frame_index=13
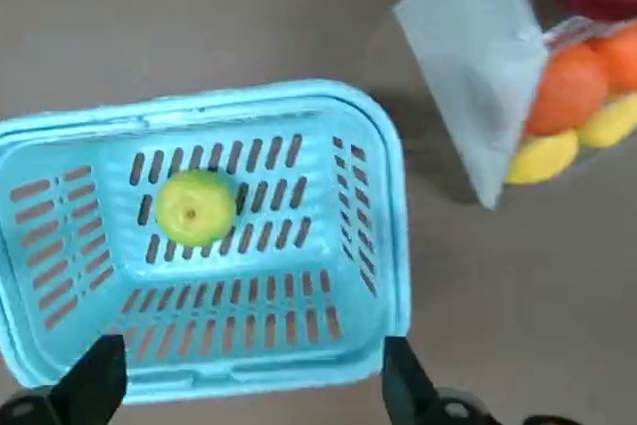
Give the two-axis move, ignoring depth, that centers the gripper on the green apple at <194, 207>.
8.0 cm left; 0.8 cm up
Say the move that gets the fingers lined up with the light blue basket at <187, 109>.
5.7 cm left; 9.3 cm up
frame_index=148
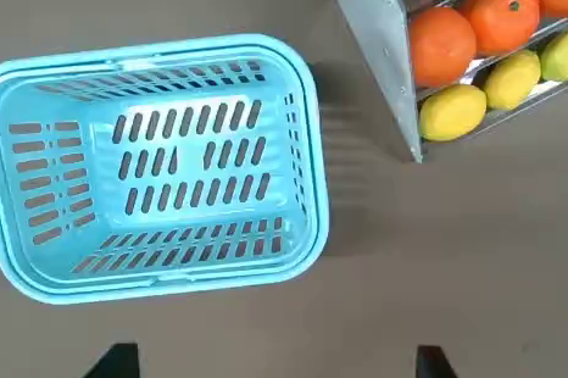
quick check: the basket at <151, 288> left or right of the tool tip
Left
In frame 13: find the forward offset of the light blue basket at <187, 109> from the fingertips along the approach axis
15.7 cm
